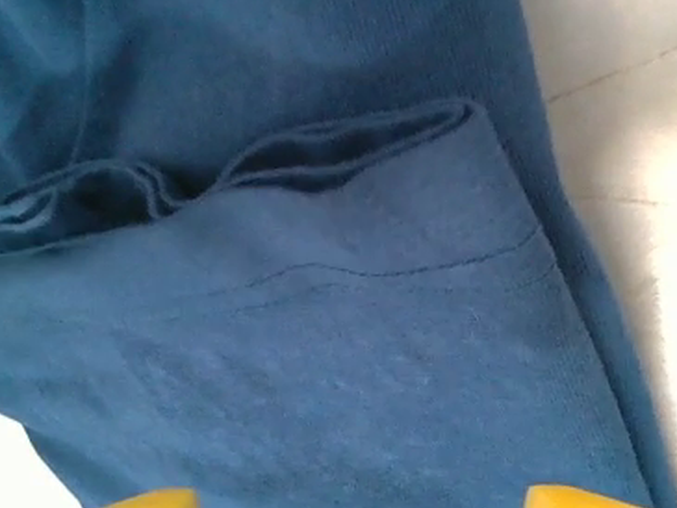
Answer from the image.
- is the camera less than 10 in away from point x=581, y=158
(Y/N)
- Y
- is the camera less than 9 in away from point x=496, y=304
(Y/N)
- Y
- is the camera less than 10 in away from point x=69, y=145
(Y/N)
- Y
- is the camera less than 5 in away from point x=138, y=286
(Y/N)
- N
